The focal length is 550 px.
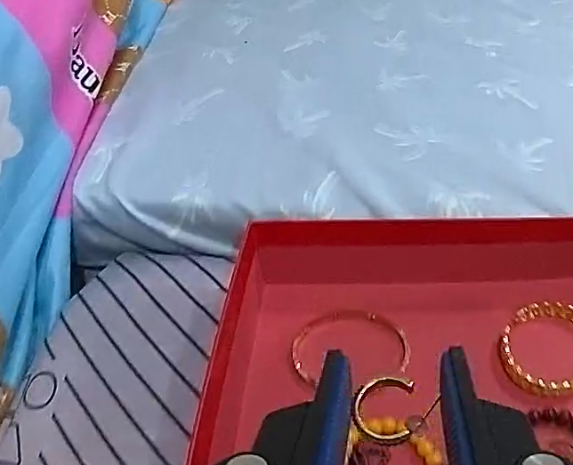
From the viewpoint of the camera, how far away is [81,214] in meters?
0.376

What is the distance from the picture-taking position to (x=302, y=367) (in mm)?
283

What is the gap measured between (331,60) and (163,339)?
0.296 metres

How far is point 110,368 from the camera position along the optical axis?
301 millimetres

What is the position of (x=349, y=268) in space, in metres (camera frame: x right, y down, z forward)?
(0.036, 0.021, 0.313)

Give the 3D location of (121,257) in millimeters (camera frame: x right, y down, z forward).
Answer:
(-120, 18, 384)

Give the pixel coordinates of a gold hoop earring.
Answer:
(378,402)

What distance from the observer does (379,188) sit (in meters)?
0.327

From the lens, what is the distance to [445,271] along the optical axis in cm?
30.6

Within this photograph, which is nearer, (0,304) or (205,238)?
(0,304)

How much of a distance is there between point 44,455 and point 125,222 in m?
0.167

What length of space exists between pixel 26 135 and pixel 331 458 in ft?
1.074

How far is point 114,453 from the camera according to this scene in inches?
10.15

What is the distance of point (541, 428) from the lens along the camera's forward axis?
23.0 centimetres

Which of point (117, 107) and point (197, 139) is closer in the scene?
point (197, 139)

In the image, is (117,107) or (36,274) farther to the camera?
(117,107)

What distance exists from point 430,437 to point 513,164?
19.1 centimetres

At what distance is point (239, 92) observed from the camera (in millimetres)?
445
